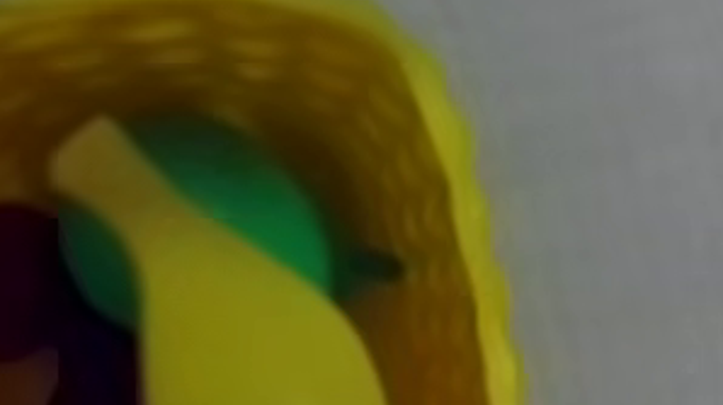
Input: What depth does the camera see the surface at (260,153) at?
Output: 9.5 inches
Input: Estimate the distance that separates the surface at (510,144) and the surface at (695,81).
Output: 2.7 inches
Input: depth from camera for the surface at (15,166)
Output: 10.1 inches
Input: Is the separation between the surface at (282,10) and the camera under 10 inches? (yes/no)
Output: yes
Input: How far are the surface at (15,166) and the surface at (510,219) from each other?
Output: 6.2 inches
